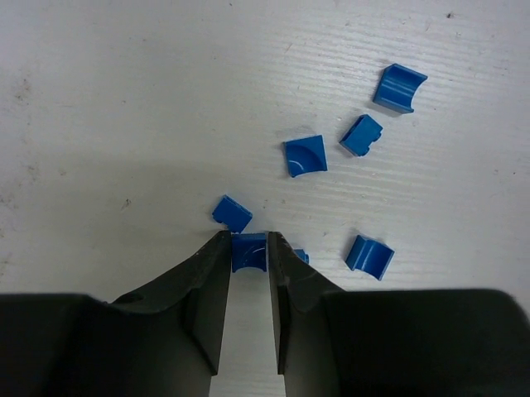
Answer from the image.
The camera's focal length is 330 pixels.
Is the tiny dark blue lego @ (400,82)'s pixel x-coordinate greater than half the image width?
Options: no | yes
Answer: yes
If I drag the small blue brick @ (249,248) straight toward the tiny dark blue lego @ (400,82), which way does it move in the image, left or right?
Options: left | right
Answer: right
